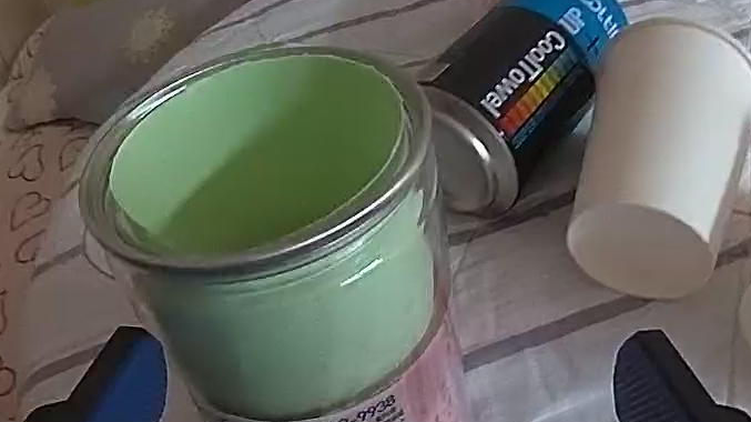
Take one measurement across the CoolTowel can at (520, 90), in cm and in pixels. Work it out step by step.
Actual size ≈ 5.9 cm
Endpoints: (456, 40), (570, 130)
Size in pixels = √((570 − 456)² + (130 − 40)²) = 145 px
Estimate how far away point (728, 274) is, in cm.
23.3
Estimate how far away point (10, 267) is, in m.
0.970
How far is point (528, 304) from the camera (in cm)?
24.3
